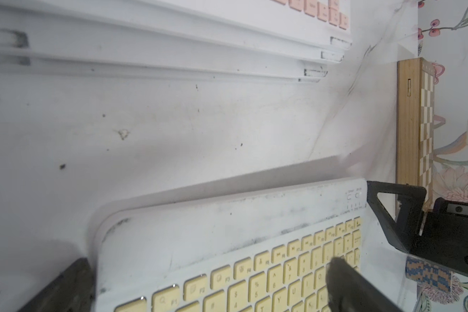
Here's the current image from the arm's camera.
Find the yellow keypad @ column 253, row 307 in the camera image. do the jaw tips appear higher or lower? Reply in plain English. The jaw tips are higher in the camera image.
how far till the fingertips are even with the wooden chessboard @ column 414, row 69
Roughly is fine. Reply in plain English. Looking down the gripper's axis, the fingertips are behind the wooden chessboard @ column 414, row 69 by 31 cm.
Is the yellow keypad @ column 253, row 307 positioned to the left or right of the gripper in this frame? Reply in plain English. Relative to the gripper, the yellow keypad @ column 253, row 307 is on the right.
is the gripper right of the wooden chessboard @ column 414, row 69 no
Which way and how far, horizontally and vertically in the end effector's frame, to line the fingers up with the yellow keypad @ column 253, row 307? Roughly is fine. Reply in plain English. The alignment correction needed for the yellow keypad @ column 253, row 307 in the end effector's frame is 2 cm right and 6 cm down.
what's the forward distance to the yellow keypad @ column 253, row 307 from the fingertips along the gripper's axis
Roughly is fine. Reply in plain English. The forward distance from the fingertips along the gripper's axis to the yellow keypad @ column 253, row 307 is 2 cm.
